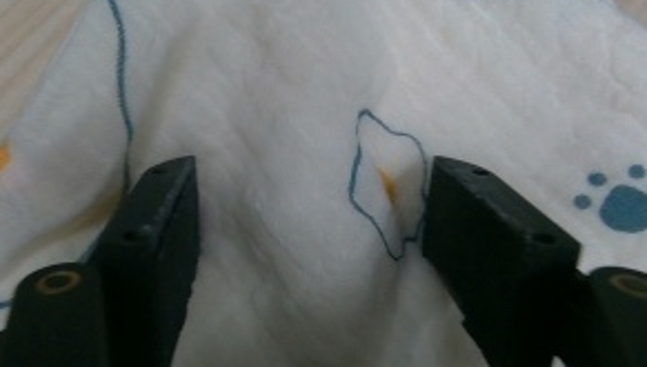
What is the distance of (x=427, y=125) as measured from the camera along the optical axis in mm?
101

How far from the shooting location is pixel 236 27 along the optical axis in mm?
98

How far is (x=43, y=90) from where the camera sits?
10.8 cm

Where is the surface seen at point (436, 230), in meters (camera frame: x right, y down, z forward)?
(0.021, 0.009, 0.093)

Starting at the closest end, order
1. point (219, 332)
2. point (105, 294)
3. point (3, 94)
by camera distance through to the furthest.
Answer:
point (105, 294), point (219, 332), point (3, 94)

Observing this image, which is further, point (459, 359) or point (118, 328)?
point (459, 359)

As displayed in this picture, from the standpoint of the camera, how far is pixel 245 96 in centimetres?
9.6

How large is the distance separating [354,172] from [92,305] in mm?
53

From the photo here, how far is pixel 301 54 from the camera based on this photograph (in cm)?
9.7

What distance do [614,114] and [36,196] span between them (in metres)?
0.130

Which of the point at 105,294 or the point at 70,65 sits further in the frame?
the point at 70,65

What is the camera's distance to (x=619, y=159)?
0.396 feet

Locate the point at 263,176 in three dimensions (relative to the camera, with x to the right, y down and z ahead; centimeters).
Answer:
(-1.2, -0.1, 9.3)

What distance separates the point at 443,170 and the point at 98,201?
0.217ft

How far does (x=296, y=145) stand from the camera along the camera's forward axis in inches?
3.69

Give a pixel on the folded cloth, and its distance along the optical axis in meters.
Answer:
[301,98], 0.095 meters

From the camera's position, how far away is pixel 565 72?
0.397ft

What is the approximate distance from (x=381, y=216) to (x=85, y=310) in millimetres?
55
